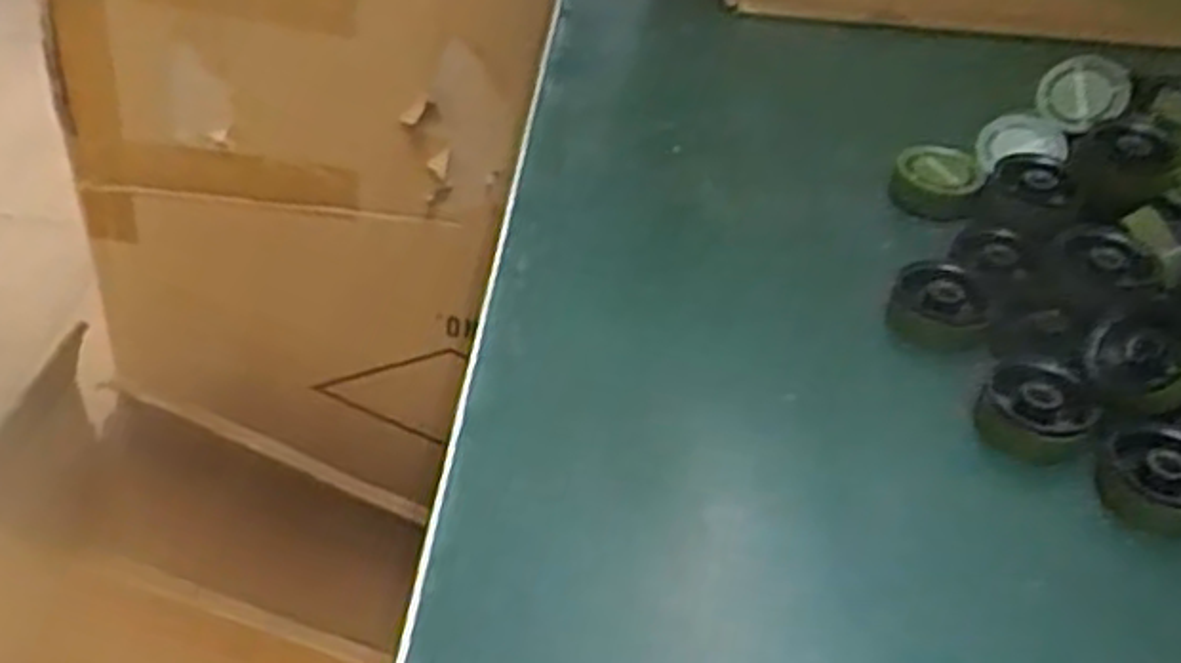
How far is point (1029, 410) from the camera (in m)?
0.27
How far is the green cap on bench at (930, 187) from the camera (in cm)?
34.8
